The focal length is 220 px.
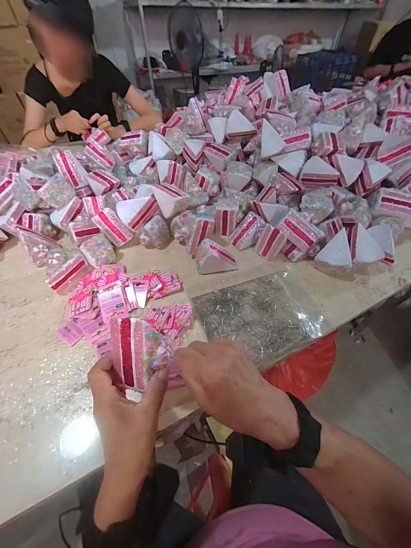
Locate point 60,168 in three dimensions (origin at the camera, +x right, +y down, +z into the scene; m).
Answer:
(-0.387, -0.280, 0.574)

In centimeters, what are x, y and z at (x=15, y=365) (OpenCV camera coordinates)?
(-32.9, 15.8, 37.2)

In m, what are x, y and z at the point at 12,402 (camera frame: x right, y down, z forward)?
(-0.302, 0.201, 0.337)

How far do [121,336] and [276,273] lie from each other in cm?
36.8

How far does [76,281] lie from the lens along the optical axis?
1.605 ft

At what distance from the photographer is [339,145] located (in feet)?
1.828

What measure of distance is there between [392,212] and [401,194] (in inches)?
3.48

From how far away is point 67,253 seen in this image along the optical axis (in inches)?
18.40

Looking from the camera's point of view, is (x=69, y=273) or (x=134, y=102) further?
(x=134, y=102)

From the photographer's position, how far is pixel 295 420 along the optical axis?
0.218 meters

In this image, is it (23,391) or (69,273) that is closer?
(23,391)

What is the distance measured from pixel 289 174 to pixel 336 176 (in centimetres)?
12.0

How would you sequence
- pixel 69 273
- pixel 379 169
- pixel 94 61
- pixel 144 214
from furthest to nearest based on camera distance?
1. pixel 94 61
2. pixel 379 169
3. pixel 144 214
4. pixel 69 273

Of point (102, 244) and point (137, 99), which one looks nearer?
point (102, 244)

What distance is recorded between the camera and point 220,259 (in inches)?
18.30

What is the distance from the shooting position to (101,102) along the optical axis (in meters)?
1.154

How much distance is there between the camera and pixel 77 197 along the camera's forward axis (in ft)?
1.859

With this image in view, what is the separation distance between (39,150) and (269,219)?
1.023m

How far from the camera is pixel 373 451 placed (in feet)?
0.815

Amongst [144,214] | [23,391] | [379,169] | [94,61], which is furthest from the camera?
[94,61]

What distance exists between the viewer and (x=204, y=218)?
48.0 cm

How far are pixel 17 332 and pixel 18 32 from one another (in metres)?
2.626

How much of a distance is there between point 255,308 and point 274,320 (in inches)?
1.66
